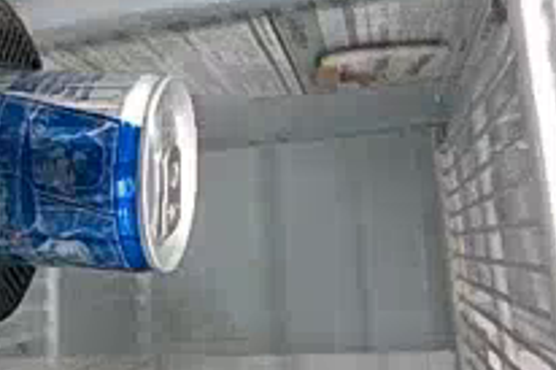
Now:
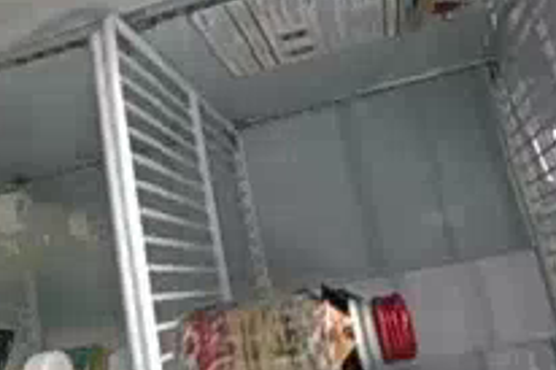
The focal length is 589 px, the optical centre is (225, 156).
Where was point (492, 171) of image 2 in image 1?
[425, 248]
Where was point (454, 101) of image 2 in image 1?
[395, 158]
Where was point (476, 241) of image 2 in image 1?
[393, 327]
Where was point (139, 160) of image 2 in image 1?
out of view
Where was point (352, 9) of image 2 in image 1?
[231, 66]
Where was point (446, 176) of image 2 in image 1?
[372, 246]
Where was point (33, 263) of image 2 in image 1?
out of view
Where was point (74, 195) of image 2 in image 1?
out of view
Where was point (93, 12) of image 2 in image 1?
out of view
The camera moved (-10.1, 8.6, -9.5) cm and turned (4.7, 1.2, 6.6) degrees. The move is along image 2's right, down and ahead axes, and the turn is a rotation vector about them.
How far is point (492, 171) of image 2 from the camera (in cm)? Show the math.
Same point in image 1: (425, 248)
Lens distortion: small
With the camera's turn undone = (425, 248) rotated by (-4.7, -1.2, -6.6) degrees = (426, 274)
Disparity in y = 274 - 171 = 103 px
Pixels from centre = 274 - 156 = 118 px
Depth = (focal length * move down - pixels from centre * move ahead) / disparity = (589 * 8.6 - 118 * (-9.5)) / 103 = (5065.4 - (-1121)) / 103 = 6186.4 / 103 = 60.1 cm
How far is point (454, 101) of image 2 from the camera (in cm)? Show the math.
Same point in image 1: (395, 158)
Lens distortion: small
With the camera's turn undone = (395, 158) rotated by (-4.7, -1.2, -6.6) degrees = (384, 187)
Disparity in y = 187 - 101 = 86 px
Pixels from centre = 187 - 156 = 31 px
Depth = (focal length * move down - pixels from centre * move ahead) / disparity = (589 * 8.6 - 31 * (-9.5)) / 86 = (5065.4 - (-294.5)) / 86 = 5359.9 / 86 = 62.3 cm
